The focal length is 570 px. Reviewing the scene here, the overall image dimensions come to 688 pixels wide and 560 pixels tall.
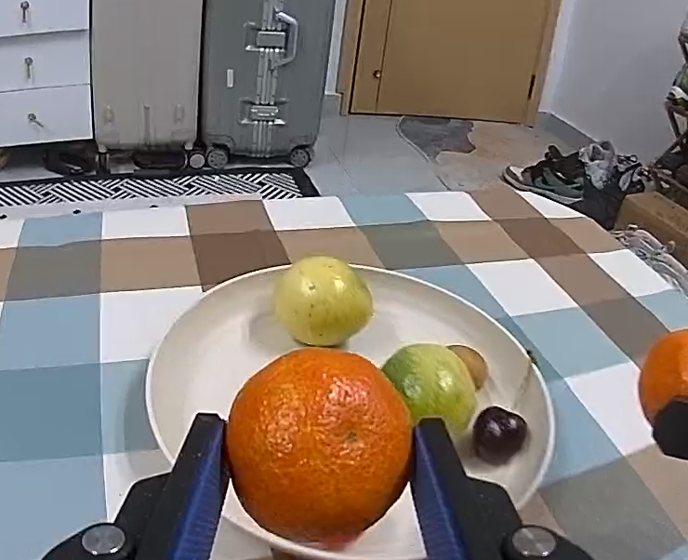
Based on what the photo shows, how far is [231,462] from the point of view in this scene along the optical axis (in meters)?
0.109

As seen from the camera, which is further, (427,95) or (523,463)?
(427,95)

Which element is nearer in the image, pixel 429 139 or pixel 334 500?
pixel 334 500

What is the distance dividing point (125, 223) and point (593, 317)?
353 mm

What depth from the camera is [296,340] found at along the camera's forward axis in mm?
316

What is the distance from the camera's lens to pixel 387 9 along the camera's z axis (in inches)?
76.39

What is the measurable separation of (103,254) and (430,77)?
6.592 ft

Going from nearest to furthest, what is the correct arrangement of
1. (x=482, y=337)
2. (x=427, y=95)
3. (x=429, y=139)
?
(x=482, y=337) < (x=429, y=139) < (x=427, y=95)

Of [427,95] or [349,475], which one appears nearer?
[349,475]

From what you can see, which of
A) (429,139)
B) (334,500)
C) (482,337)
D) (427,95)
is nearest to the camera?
(334,500)

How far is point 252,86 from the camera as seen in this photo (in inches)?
57.41

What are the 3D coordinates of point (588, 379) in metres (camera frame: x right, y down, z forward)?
(0.153, 0.061, 0.331)

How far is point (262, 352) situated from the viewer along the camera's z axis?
1.016ft

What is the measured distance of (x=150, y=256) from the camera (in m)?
0.379

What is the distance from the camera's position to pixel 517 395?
0.289m

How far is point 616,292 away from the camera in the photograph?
423 mm

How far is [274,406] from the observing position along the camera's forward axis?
0.352 ft

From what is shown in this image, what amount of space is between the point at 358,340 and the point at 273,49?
127.1 centimetres

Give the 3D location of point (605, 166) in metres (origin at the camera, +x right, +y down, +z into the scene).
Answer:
(0.875, -0.379, 1.745)

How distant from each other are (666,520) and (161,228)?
0.381 m

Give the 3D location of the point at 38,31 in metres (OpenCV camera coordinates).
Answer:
(-0.768, -0.635, 1.204)

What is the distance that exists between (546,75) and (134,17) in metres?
1.754

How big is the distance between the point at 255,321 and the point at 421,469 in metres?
0.227
